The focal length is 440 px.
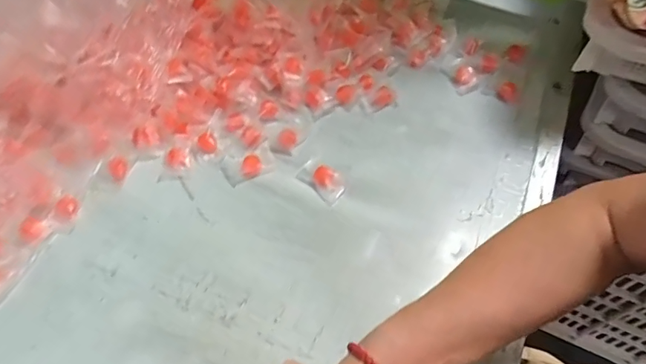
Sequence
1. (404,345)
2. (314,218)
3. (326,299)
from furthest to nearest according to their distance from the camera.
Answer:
(314,218), (326,299), (404,345)

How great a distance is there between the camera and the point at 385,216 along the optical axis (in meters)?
0.462

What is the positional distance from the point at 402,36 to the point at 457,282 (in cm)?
38.4

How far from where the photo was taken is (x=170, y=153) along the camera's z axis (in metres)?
0.509

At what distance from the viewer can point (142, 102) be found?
494 mm

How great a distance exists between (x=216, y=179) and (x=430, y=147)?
0.807 ft

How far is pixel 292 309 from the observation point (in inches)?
16.46

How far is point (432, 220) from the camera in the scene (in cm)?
45.7

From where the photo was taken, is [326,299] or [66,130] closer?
[326,299]

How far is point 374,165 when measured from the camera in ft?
1.632

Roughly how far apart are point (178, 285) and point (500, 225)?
1.076ft

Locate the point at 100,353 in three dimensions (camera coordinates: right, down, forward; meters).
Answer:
(-0.206, 0.158, 0.411)

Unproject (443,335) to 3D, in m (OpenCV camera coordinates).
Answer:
(0.079, 0.101, 0.291)

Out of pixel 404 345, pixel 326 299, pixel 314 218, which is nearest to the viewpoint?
pixel 404 345

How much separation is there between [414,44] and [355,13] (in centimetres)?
8.9

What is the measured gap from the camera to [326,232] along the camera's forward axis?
1.481 feet

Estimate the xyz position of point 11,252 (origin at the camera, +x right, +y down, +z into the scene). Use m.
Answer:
(-0.318, 0.072, 0.453)

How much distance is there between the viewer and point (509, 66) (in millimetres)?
567

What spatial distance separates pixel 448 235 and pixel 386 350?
188 millimetres

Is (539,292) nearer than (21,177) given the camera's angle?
Yes

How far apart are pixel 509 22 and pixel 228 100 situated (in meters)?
0.418

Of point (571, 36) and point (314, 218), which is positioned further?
point (571, 36)

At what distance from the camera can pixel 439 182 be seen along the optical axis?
0.479 m
